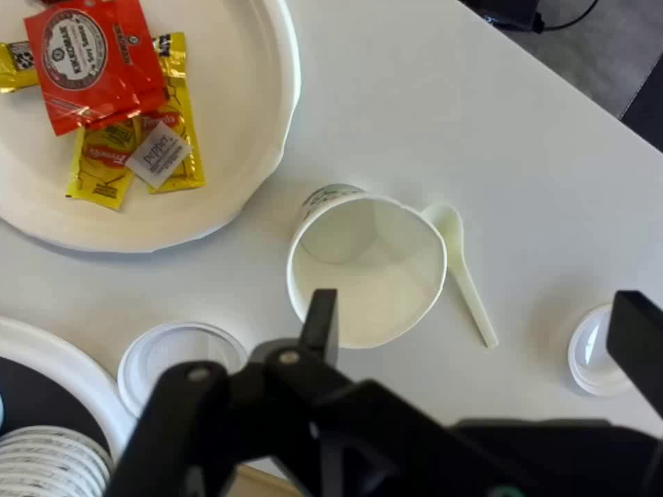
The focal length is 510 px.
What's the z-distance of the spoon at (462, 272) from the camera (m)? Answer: Estimated at 0.396 metres.
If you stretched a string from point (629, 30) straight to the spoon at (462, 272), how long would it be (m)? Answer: That's roughly 1.347 metres.
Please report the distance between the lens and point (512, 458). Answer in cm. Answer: Estimated at 8.2 centimetres.
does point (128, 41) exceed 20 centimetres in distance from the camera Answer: yep
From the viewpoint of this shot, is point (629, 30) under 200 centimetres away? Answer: yep
